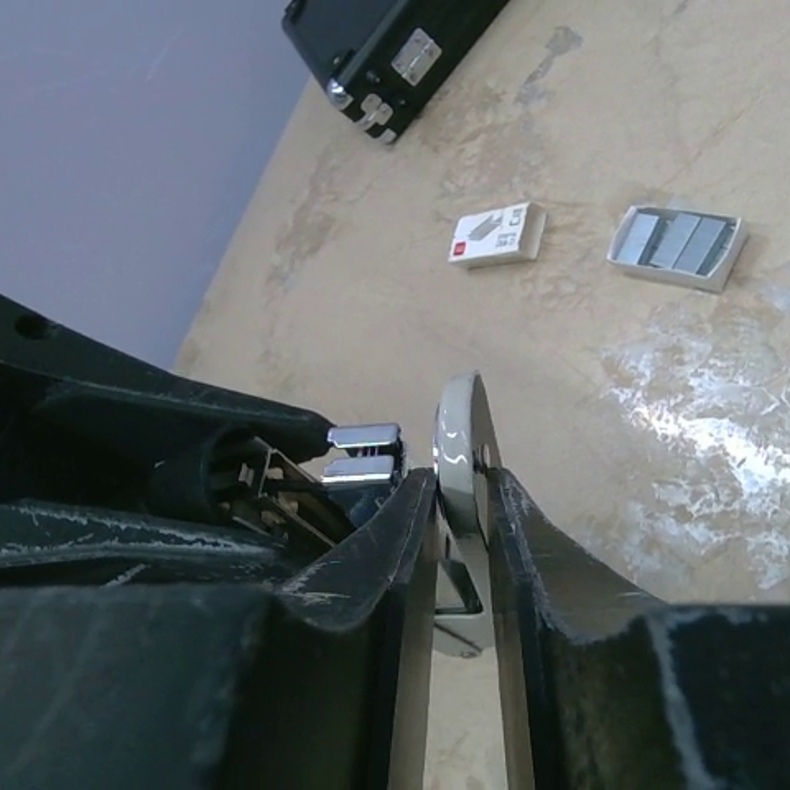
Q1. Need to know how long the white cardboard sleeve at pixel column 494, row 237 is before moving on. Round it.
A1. 6 cm

